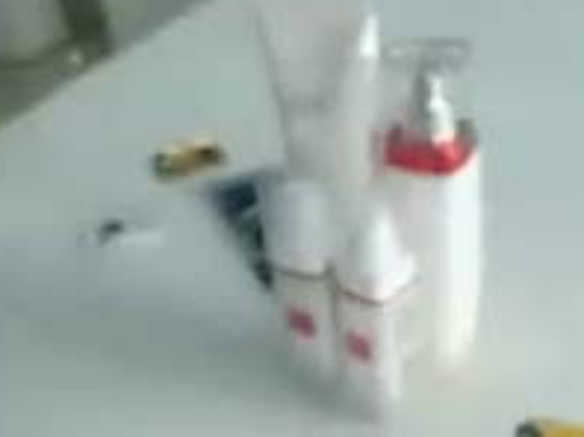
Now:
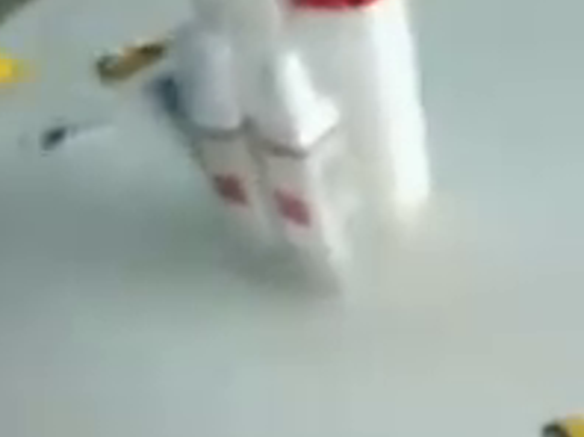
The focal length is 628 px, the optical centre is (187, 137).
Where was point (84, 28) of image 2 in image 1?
[140, 120]
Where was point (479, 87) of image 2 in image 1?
[520, 231]
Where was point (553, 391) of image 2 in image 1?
out of view
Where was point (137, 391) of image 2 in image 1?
out of view
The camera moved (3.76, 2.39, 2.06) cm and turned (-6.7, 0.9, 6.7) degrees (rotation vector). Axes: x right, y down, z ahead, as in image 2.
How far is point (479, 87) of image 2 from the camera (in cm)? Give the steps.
Same point in image 1: (520, 231)
Lens distortion: too large to triangulate
Depth ≈ 35.6 cm
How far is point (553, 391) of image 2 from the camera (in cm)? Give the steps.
Same point in image 1: out of view, so can't triangulate
Depth ≈ 18.9 cm
